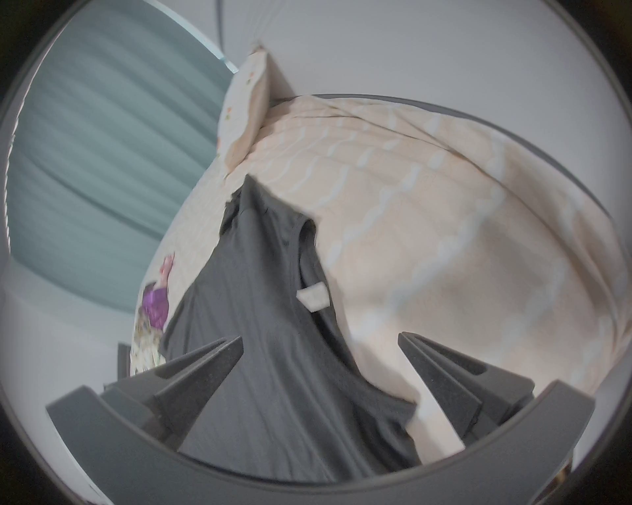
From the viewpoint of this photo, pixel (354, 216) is 18 cm away.
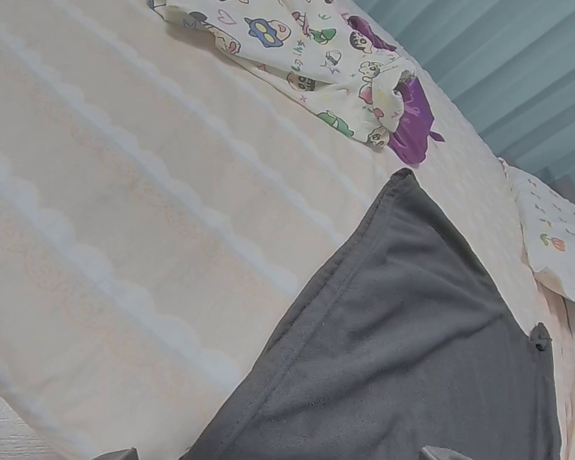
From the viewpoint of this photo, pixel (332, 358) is 19 cm away.
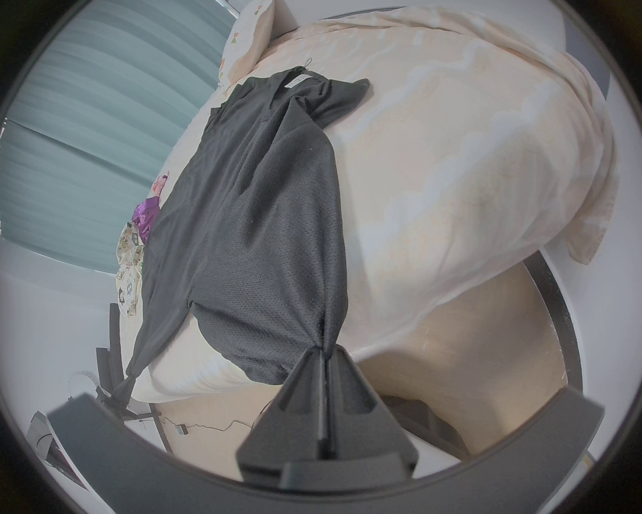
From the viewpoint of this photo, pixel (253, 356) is 10 cm away.
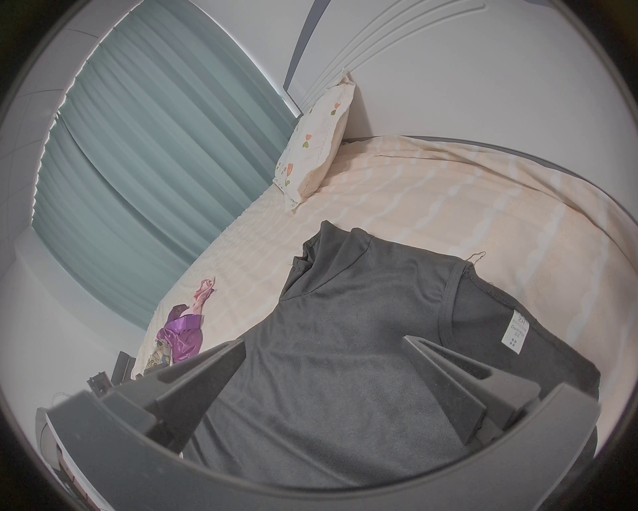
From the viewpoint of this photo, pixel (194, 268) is 101 cm away.
